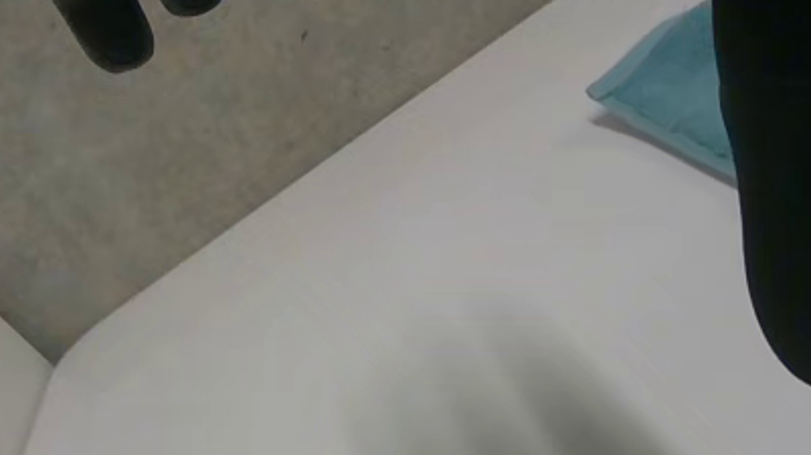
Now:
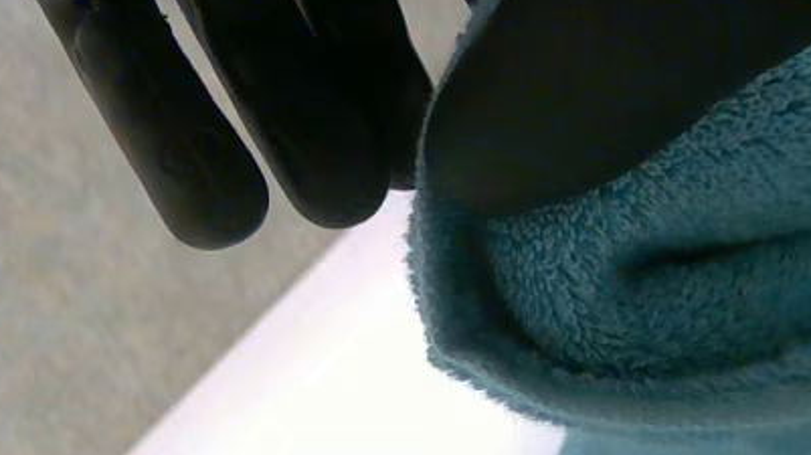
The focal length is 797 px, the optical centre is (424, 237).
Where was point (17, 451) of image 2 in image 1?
[122, 209]
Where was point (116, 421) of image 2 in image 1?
[217, 200]
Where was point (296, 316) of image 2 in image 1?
[410, 129]
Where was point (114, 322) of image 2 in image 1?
[230, 103]
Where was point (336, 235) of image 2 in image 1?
[459, 60]
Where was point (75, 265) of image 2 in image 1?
[203, 39]
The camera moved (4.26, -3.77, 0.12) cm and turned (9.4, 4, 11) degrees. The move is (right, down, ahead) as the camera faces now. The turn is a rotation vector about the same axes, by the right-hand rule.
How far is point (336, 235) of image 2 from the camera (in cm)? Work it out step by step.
Match in image 1: (459, 60)
Lens distortion: small
With the camera's turn undone = (459, 60) rotated by (-9.4, -4, -11) degrees = (382, 195)
Parallax in x = 382 - 336 = 46 px
Pixels from centre = 382 - 424 = -42 px
Depth = (focal length × move right - pixels from centre × move ahead) / parallax = (797 × 4.26 - (-42) × 0.12) / 46 = (3395.22 - (-5.04)) / 46 = 3400.26 / 46 = 73.9 cm
